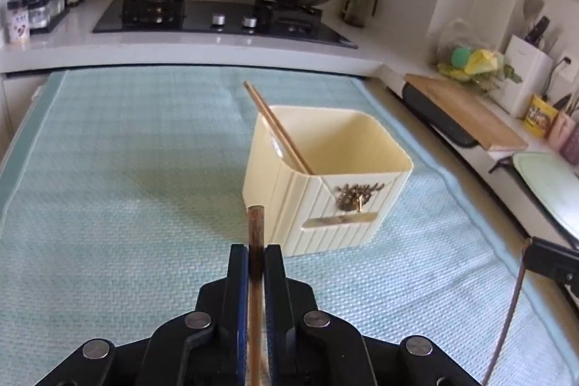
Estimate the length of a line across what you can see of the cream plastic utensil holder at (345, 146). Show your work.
Actual span ≈ 17.8 cm
Edge pixels: (323, 251), (331, 109)
Span in pixels = √((331 − 323)² + (251 − 109)²) = 142 px
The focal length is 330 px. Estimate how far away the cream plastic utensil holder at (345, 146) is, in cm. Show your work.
Depth = focal length × actual span / span in pixels = 330 × 17.8 / 142 = 41.4 cm
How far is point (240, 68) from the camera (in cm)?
77.0
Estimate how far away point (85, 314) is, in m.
0.274
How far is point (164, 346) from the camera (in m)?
0.068
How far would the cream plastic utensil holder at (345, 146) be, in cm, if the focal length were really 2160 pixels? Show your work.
Depth = focal length × actual span / span in pixels = 2160 × 17.8 / 142 = 270.8 cm
